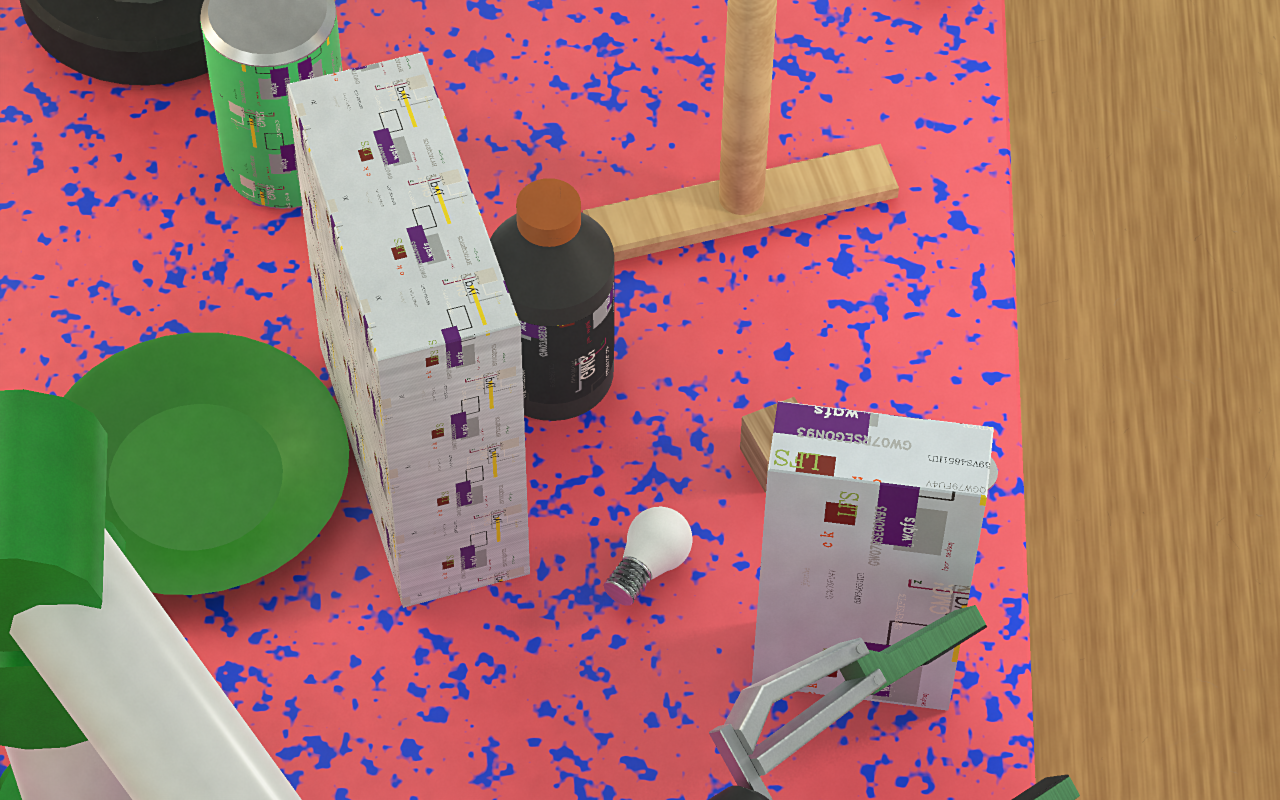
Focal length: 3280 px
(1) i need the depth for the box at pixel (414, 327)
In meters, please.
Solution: About 1.39 m
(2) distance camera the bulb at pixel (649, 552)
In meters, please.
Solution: About 1.54 m
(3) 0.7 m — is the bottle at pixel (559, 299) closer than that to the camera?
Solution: No
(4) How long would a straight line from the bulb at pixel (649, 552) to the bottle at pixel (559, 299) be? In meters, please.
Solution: About 0.13 m
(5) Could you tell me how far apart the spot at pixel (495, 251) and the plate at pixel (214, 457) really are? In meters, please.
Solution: About 0.18 m
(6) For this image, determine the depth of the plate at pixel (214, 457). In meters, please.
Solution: About 1.59 m
